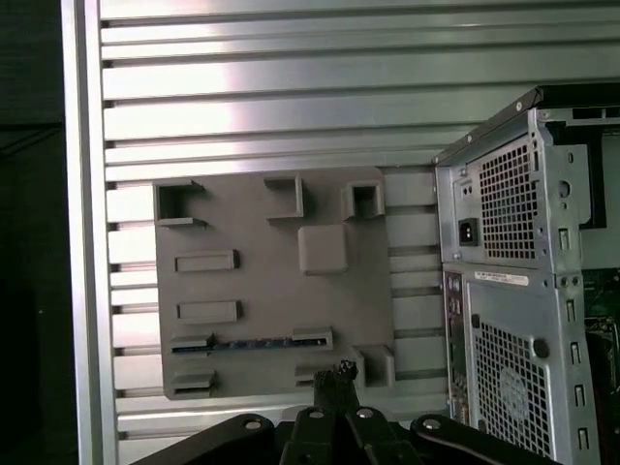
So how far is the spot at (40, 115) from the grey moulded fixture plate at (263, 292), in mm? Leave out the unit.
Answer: 1232
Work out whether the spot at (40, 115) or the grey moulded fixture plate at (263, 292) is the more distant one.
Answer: spot at (40, 115)
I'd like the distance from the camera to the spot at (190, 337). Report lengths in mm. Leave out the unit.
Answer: 348
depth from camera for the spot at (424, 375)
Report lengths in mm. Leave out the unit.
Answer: 367
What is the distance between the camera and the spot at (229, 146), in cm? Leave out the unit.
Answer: 37.1
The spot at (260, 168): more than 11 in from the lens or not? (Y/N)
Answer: Y.
